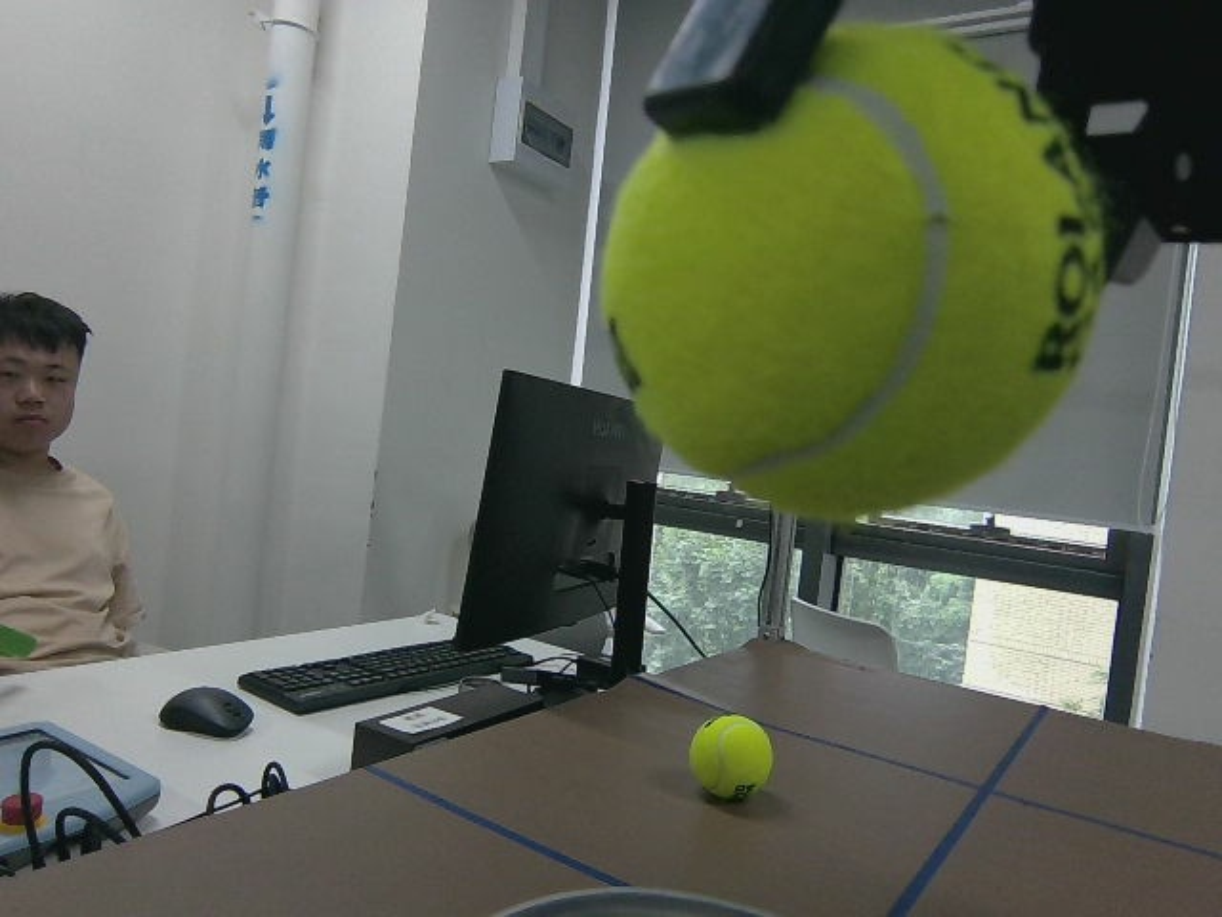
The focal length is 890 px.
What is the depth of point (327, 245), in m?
2.336
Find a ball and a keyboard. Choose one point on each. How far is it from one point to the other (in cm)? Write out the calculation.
Ball: at (850, 291), depth: about 10.7 cm
Keyboard: at (329, 682), depth: about 118.5 cm
Gap in the image plane: about 51.4 cm
Depth gap = 118.5 - 10.7 = 107.8 cm
Distance = sqrt(gap in the image plane^2 + depth gap^2) = sqrt(51.4^2 + 107.8^2) = 119.4 cm
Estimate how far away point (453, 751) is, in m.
0.766
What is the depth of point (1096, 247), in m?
0.117
